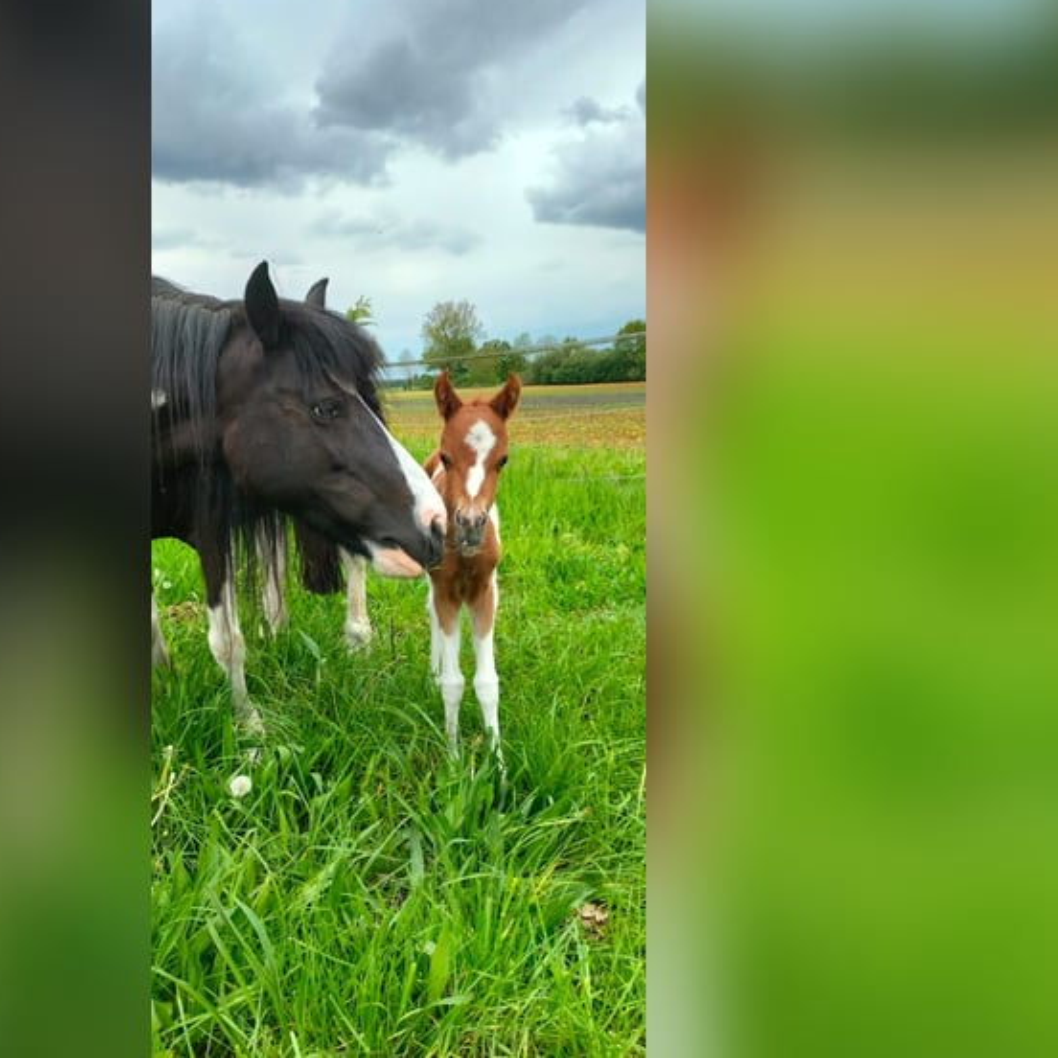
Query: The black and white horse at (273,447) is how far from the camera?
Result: Around 272.9 cm.
